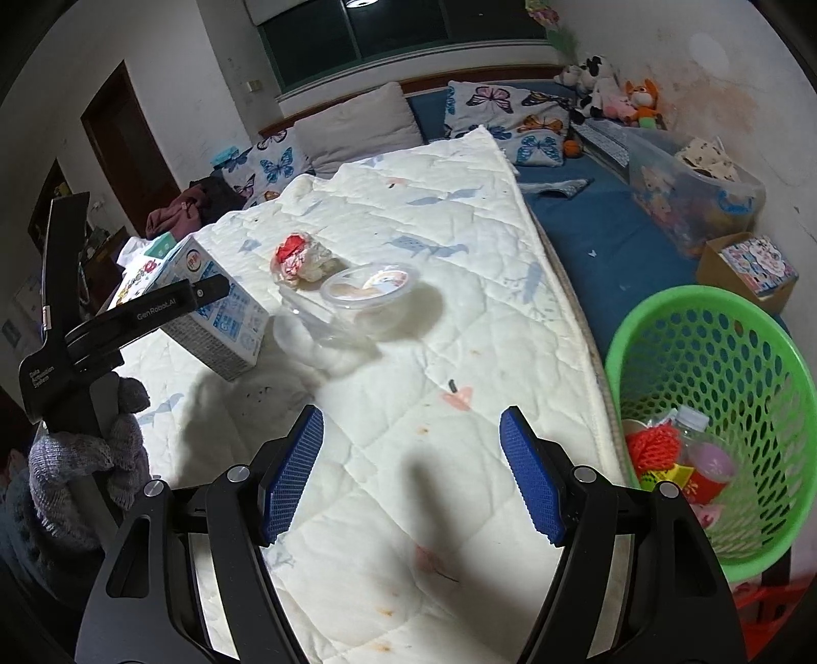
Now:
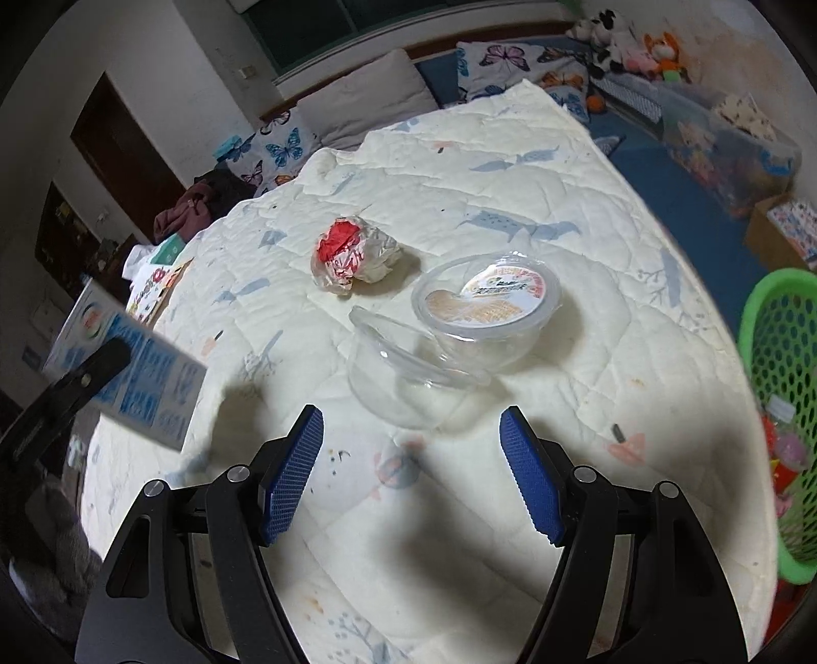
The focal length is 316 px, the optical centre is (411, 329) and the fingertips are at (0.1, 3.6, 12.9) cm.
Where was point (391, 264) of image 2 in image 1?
[327, 269]
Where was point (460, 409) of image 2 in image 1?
[343, 361]
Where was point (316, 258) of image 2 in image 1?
[274, 260]
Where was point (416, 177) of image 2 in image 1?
[366, 206]
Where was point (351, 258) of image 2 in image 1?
[295, 261]
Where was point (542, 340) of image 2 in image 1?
[407, 320]
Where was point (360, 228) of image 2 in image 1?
[305, 241]
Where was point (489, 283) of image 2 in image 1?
[379, 281]
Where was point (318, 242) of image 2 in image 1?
[277, 249]
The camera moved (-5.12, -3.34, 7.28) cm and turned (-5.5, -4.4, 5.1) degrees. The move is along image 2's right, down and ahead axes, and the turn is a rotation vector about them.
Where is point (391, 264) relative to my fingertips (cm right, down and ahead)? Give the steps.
Match in image 1: (327, 269)
Lens distortion: too large to triangulate
Estimated depth ≈ 21.4 cm
Right of the camera = (x − centre x) × depth / focal length = (391 − 411) × 21.4 / 316 = -1.4 cm
Down from the camera = (y − centre y) × depth / focal length = (264 − 329) × 21.4 / 316 = -4.4 cm
Offset = (right, down, depth) − fingertips = (-1.4, -4.4, 21.4) − (0.1, 3.6, 12.9) = (-1.5, -8.0, 8.5) cm
If I closed now, would that point be between the fingertips? no
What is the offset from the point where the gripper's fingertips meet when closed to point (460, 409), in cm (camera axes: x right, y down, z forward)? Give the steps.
Match in image 1: (343, 361)
Lens distortion: small
With the camera's turn undone = (343, 361) rotated by (5.5, 4.4, -5.1) degrees = (370, 335)
Disparity in x = 370 − 460 = -90 px
Pixels from centre = 370 − 411 = -41 px
Depth = (focal length × move right − pixels from centre × move ahead) / disparity = (316 × (-5.12) − (-41) × 7.28) / (-90) = (-1617.92 − (-298.48)) / (-90) = -1319.44 / (-90) = 14.7 cm
Right of the camera = (x − centre x) × depth / focal length = (460 − 411) × 14.7 / 316 = 2.3 cm
Down from the camera = (y − centre y) × depth / focal length = (409 − 329) × 14.7 / 316 = 3.7 cm
Offset = (right, down, depth) − fingertips = (2.3, 3.7, 14.7) − (0.1, 3.6, 12.9) = (2.2, 0.1, 1.8) cm
If I closed now, would that point be between the fingertips? no
